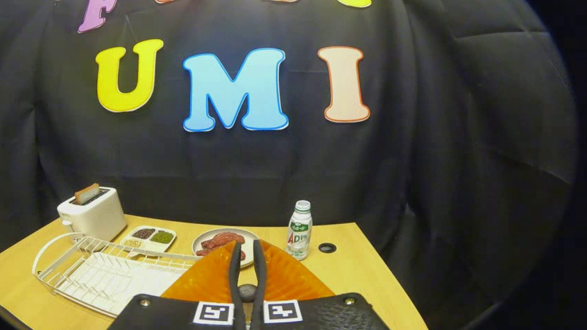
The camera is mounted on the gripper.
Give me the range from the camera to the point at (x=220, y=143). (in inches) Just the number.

27.7

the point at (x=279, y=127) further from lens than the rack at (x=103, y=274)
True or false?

True.

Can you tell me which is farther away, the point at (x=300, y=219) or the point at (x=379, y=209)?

point at (x=379, y=209)

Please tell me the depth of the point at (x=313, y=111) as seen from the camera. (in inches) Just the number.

28.2

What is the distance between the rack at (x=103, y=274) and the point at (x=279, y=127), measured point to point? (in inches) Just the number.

28.3

